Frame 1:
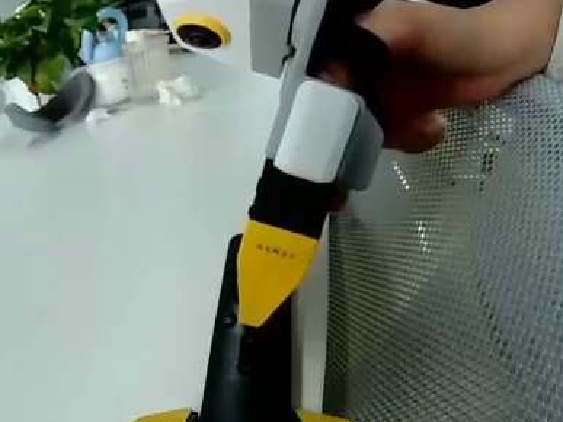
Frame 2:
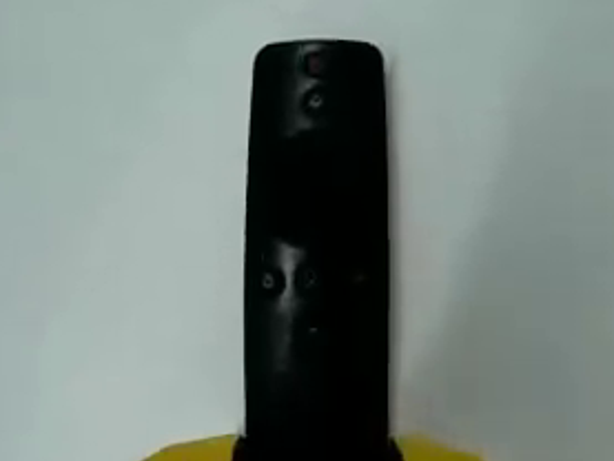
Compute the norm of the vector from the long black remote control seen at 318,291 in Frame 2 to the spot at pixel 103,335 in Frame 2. 0.073 metres
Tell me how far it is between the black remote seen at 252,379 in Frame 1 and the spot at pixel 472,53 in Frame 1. 0.158 metres
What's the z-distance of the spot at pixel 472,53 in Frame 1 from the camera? 0.094 metres
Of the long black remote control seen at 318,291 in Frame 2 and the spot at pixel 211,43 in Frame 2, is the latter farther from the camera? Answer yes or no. Yes
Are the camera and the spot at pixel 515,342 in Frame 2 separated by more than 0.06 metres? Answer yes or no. Yes
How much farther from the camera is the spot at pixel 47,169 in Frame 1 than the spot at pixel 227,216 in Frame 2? 0.172 metres
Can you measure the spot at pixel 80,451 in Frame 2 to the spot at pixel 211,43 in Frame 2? 0.140 metres
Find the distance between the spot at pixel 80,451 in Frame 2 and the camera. 0.129 metres
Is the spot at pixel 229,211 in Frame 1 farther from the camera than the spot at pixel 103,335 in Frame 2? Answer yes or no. Yes
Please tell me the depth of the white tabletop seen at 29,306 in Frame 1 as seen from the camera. 0.144 metres
